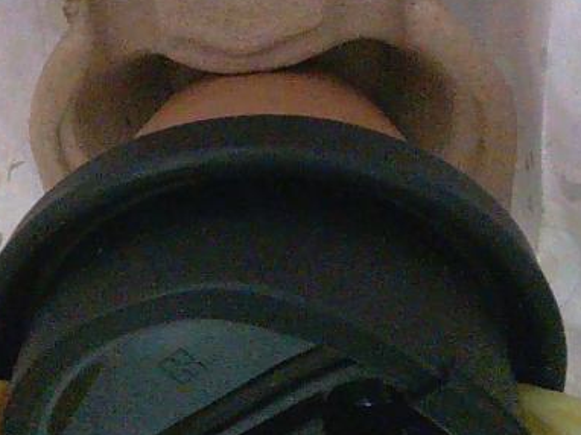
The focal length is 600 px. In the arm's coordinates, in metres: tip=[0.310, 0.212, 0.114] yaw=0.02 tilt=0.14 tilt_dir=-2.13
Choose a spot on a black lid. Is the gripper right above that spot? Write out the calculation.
Black lid: pixel (265, 335)
Where the gripper would land: (255, 411)
Offset right in the image ≈ 0.002 m
Offset up in the image ≈ 0.029 m
Image right, in the arm's axes = (cos(yaw), sin(yaw)) = (cos(0.02), sin(0.02)) = (1.000, 0.020)
Image up, in the arm's axes = (-sin(yaw), cos(yaw)) = (-0.020, 1.000)
Move = offset right × image right + offset up × image up = 0.002 × (1.000, 0.020) + 0.029 × (-0.020, 1.000) = (0.001, 0.029) m
Target = tip + move = (0.310, 0.212) + (0.001, 0.029) = (0.311, 0.241) m
Length of the move = √(0.001² + 0.029²) = 0.029 m
Lined up (within 0.02 m)? 0.029 ≥ 0.02, so no
